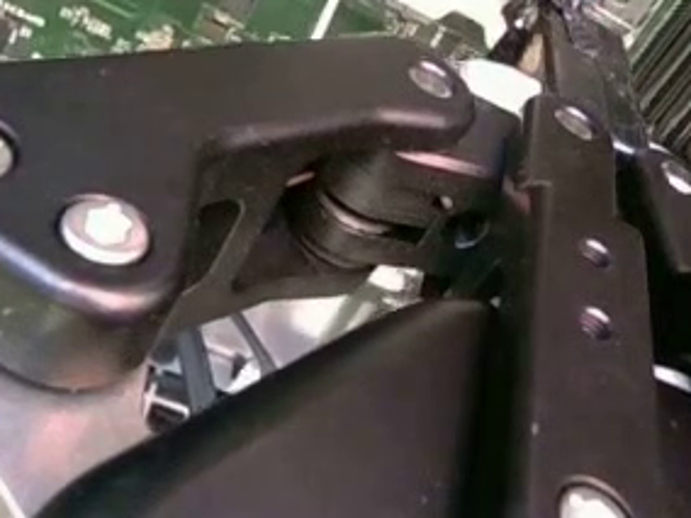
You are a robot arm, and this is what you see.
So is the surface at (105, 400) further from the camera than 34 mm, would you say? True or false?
True.
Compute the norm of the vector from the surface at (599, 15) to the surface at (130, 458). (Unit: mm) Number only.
183
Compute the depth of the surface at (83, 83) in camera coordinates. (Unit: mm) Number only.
89
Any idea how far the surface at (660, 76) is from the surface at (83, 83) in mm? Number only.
174
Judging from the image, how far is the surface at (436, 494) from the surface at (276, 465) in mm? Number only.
12
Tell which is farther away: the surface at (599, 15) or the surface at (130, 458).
surface at (599, 15)
